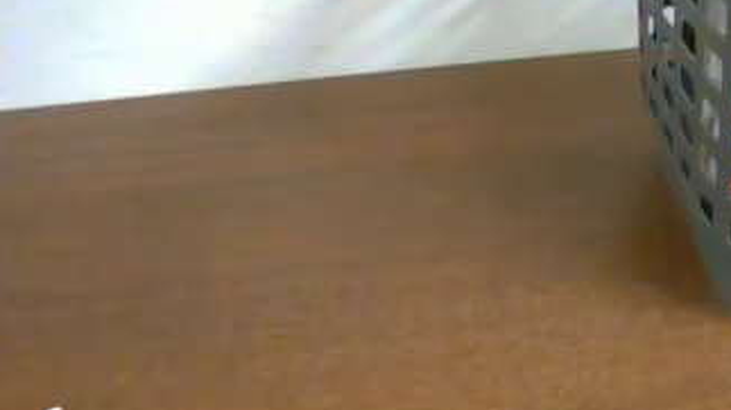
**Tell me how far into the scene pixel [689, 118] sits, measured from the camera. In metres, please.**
0.333 metres

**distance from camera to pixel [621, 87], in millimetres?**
553 millimetres

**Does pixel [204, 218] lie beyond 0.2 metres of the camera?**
Yes

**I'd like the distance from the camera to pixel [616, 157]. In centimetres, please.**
46.6 centimetres

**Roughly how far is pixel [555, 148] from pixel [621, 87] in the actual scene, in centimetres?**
11.2 centimetres

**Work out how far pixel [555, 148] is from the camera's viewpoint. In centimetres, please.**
48.4 centimetres

